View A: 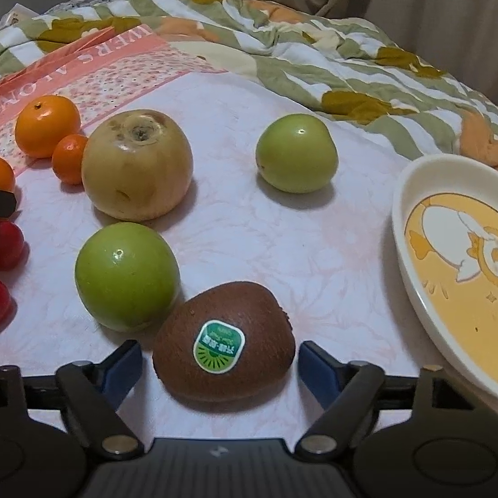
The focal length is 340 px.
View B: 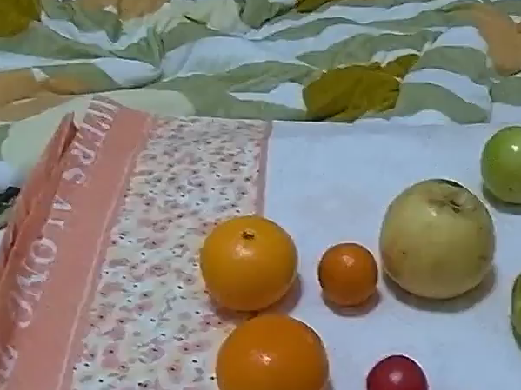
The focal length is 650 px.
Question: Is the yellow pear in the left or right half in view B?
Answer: right

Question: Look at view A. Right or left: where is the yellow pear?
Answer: left

